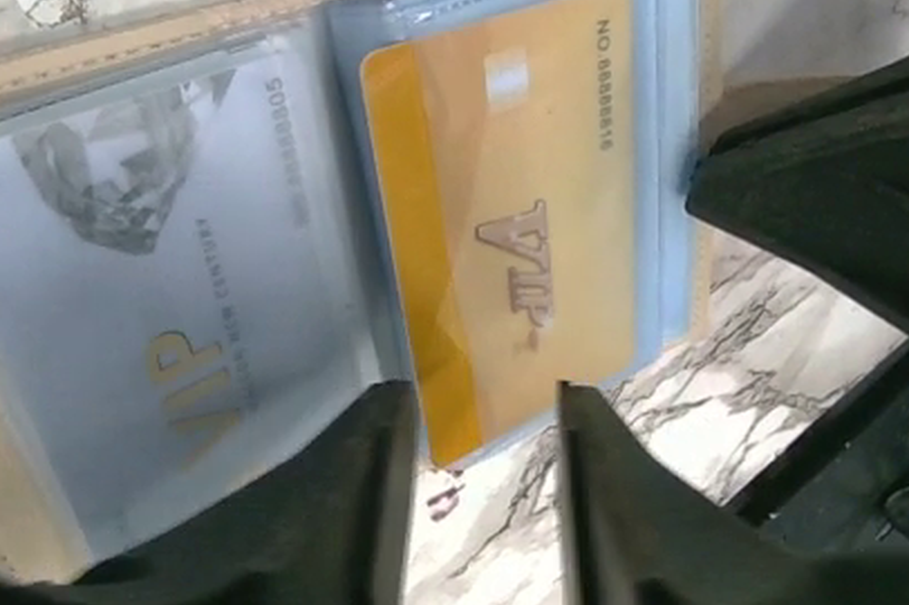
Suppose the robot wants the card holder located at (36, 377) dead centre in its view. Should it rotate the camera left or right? left
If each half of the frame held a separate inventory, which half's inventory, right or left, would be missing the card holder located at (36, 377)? right
